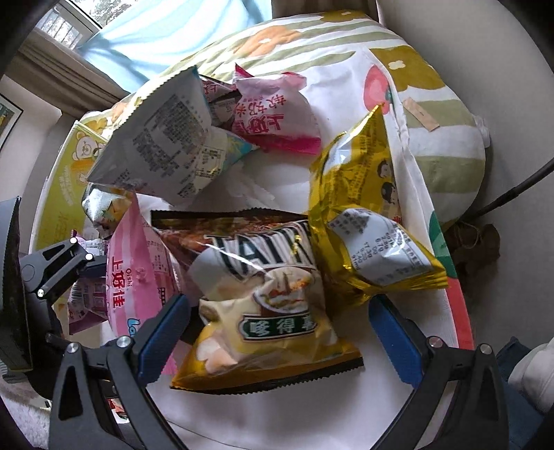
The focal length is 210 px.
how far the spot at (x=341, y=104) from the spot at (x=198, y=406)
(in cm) 32.9cm
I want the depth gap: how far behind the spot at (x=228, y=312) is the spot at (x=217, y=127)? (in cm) 6.8cm
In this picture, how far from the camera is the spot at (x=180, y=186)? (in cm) 13.1cm
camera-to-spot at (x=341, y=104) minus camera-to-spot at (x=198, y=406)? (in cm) 3.4cm
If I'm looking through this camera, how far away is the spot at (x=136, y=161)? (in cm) 10.5cm
